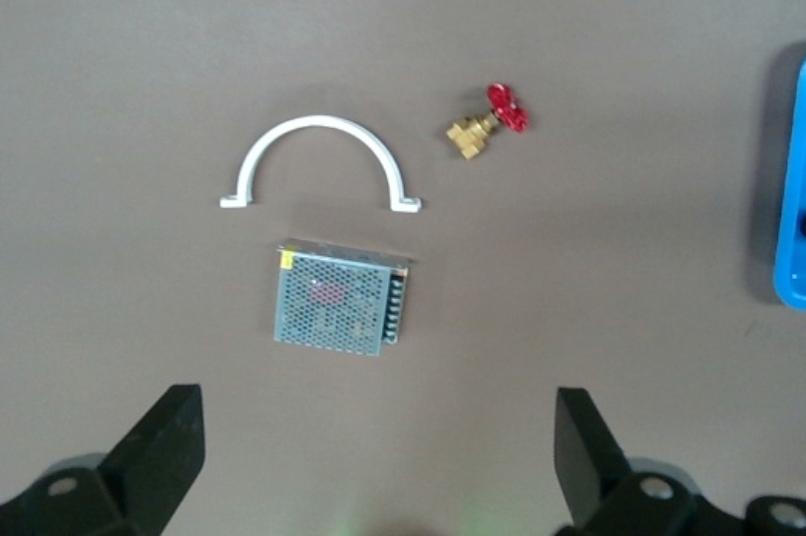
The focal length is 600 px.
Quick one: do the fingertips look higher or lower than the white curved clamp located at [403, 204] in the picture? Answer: lower
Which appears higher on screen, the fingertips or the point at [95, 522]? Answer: the fingertips
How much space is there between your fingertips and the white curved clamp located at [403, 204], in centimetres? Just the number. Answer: 42.8
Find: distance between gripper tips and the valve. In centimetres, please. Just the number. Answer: 42.5
